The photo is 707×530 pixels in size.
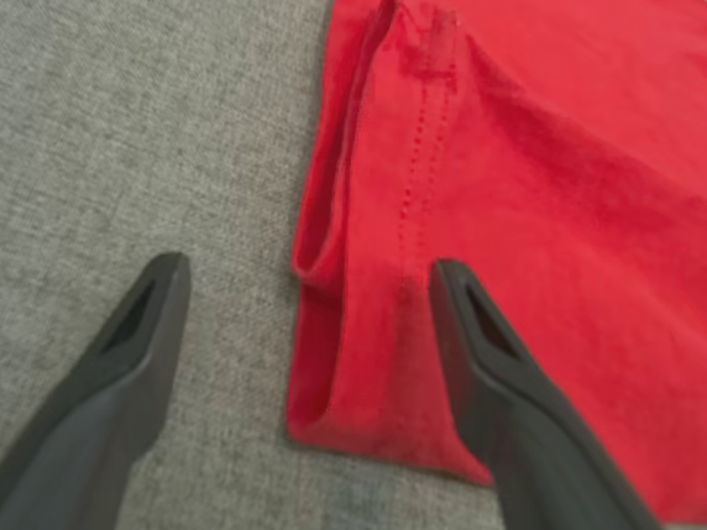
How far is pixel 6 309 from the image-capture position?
82mm

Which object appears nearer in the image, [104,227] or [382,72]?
[104,227]

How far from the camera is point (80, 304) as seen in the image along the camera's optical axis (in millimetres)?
87

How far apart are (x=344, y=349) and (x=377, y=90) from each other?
0.199 feet

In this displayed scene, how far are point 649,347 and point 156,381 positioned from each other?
11.1 cm

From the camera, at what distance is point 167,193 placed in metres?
0.102

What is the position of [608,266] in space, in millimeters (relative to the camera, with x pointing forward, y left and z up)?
(150, -60, 0)

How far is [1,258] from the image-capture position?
0.084 m

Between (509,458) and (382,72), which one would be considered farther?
(382,72)

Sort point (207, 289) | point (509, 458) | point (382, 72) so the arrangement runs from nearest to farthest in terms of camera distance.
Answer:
point (509, 458) < point (207, 289) < point (382, 72)

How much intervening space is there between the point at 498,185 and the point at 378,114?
3.4 centimetres

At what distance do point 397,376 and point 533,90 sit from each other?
0.101 meters

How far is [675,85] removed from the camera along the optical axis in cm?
21.4

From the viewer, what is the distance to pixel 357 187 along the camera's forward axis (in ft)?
0.388

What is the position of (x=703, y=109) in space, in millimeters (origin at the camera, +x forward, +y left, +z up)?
(216, -120, 53)

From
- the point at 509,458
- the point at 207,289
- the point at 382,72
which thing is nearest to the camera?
the point at 509,458

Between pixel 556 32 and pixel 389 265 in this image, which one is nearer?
pixel 389 265

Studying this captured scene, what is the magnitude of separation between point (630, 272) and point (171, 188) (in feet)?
0.371

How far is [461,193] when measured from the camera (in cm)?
13.7

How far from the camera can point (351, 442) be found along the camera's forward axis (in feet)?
0.320

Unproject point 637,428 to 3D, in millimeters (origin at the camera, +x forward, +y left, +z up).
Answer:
(132, -59, -34)

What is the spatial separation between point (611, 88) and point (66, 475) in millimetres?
186

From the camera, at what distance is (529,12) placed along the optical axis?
190mm
